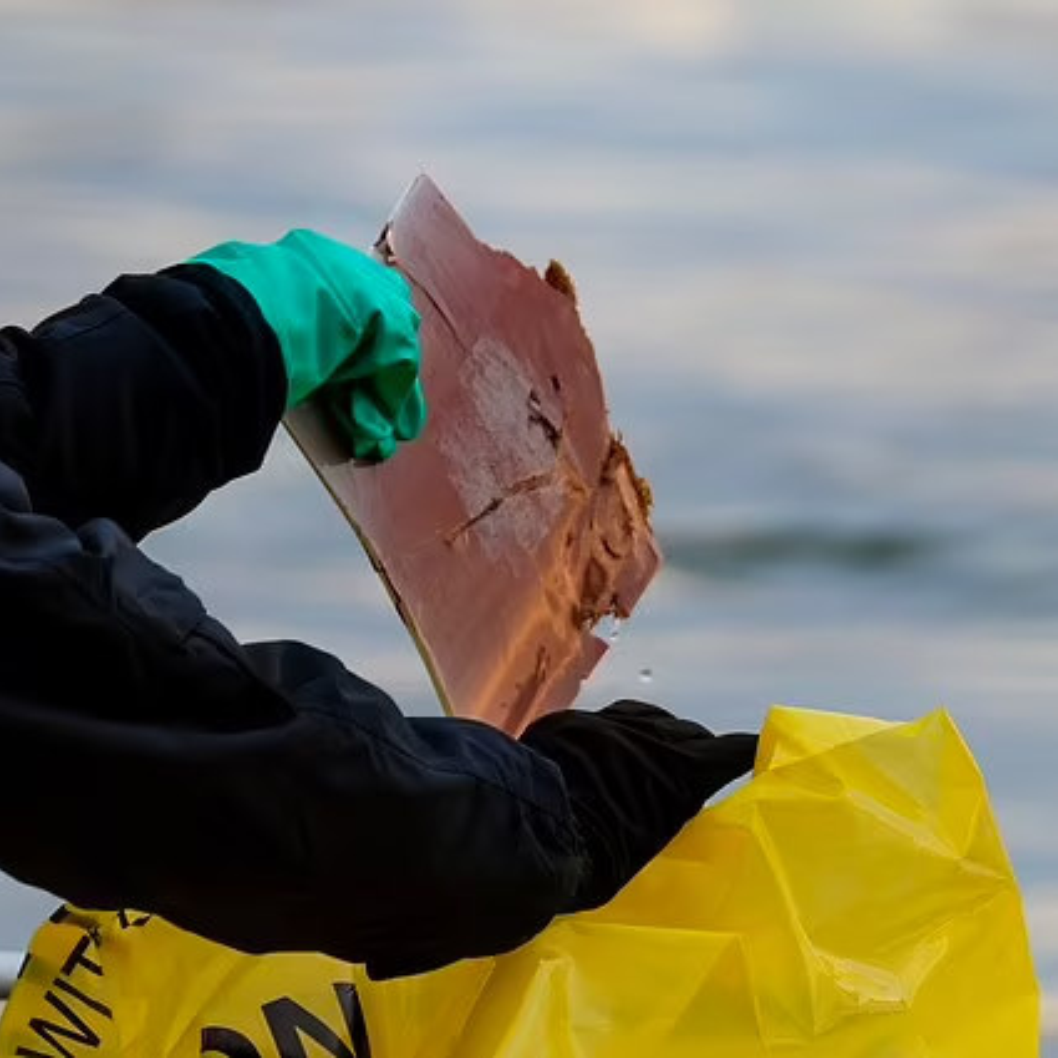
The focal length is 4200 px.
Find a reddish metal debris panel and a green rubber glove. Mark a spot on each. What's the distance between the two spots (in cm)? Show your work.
Reddish metal debris panel: pixel (496, 481), depth ≈ 257.3 cm
Green rubber glove: pixel (339, 332), depth ≈ 246.5 cm
Gap across the image ≈ 13.1 cm
Depth gap = 257.3 - 246.5 = 10.8 cm
Distance = √(gap across the image² + depth gap²) = √(13.1² + 10.8²) = 17.0 cm
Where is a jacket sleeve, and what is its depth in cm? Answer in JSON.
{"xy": [135, 735], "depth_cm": 203.4}
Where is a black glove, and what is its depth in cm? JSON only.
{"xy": [636, 782], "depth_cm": 229.6}
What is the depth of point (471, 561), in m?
2.522
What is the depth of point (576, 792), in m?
2.255
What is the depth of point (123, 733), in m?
2.032
